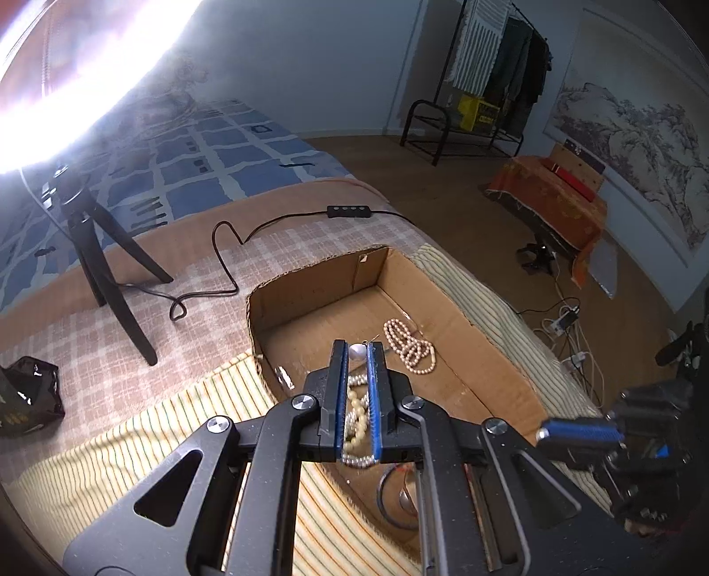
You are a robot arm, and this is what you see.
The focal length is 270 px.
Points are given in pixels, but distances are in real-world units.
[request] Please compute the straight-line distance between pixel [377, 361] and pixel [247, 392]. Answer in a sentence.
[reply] I'd say 17.1 centimeters.
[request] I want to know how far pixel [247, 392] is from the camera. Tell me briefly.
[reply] Looks like 21.7 centimeters.
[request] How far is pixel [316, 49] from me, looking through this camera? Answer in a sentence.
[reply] It's about 113.7 centimeters away.
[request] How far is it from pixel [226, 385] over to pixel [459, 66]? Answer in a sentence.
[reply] It's about 193.7 centimeters.
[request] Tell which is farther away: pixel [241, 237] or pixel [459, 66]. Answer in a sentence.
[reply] That would be pixel [459, 66].
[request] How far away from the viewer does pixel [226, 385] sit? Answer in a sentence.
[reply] That's 21.6 centimeters.
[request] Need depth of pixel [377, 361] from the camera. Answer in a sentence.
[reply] The depth is 10.2 centimeters.
